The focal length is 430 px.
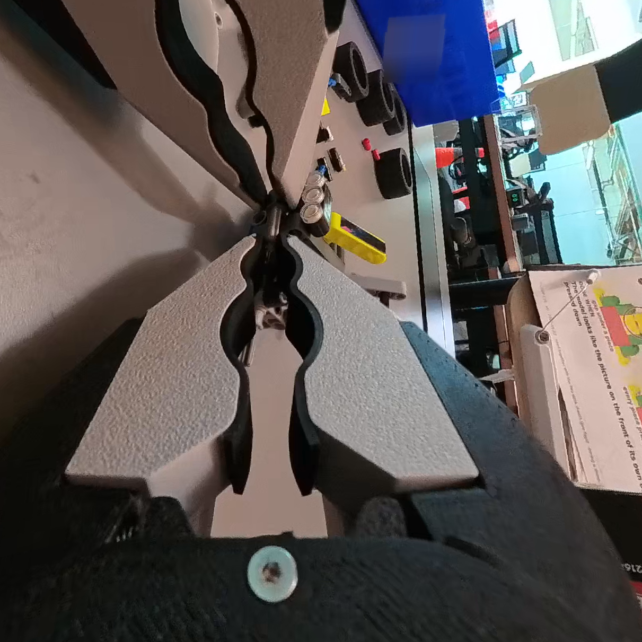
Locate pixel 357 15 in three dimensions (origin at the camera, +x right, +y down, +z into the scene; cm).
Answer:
(3.2, -29.7, 38.7)

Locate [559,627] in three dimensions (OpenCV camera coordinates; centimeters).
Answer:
(2.5, 3.2, 5.3)

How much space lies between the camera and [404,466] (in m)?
0.070

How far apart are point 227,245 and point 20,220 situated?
8.5 cm

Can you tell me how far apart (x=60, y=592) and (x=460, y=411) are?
63 millimetres

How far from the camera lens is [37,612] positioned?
0.047 meters

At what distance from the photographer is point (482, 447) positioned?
7.5cm

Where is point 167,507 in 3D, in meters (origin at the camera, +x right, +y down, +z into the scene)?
(-0.022, 0.025, 0.060)

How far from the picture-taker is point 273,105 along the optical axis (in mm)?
110

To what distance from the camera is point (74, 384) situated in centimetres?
7.5

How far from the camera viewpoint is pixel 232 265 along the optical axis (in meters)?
0.110

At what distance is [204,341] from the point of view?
87 mm

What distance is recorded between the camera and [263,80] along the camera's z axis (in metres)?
0.105

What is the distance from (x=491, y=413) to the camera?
80 millimetres
